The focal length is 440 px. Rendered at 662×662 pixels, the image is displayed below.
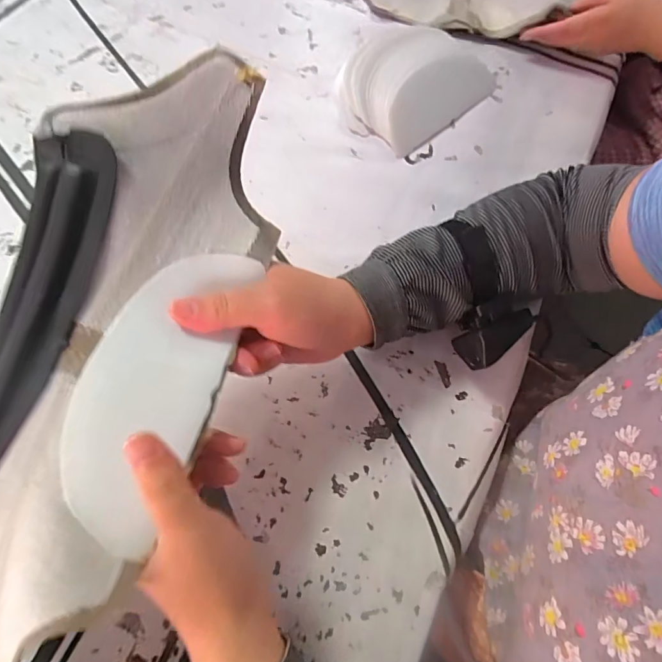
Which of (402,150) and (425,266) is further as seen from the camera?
(402,150)

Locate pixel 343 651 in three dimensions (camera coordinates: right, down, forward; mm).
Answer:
(9, 211, 298)

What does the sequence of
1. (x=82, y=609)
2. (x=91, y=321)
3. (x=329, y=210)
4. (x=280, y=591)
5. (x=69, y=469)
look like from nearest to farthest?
(x=82, y=609) → (x=69, y=469) → (x=91, y=321) → (x=280, y=591) → (x=329, y=210)

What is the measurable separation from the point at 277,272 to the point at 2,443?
17.1 centimetres

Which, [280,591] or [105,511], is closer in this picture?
[105,511]

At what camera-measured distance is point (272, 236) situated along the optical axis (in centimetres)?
28.6

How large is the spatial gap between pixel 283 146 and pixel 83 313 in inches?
12.18

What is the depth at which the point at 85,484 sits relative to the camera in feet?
0.752

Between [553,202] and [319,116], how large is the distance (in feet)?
0.920

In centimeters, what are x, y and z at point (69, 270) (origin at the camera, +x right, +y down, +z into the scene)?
(-14.7, -3.5, 26.1)

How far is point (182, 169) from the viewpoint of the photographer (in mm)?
271

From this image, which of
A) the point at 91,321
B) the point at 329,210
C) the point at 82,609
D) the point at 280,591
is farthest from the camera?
the point at 329,210

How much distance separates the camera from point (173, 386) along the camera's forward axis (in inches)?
10.09

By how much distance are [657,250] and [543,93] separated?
35.7cm

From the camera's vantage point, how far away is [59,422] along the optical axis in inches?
9.49

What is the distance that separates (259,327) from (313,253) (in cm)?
16.7

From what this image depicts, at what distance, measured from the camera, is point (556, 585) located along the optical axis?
25.0 cm

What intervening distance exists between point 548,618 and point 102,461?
25.9 centimetres

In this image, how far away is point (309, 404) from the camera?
36.5 centimetres

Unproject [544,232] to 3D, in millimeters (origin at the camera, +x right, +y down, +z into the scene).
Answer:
(171, -78, 341)

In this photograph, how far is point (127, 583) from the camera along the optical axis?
0.221 meters

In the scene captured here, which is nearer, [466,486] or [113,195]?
[113,195]

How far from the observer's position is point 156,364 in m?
0.257
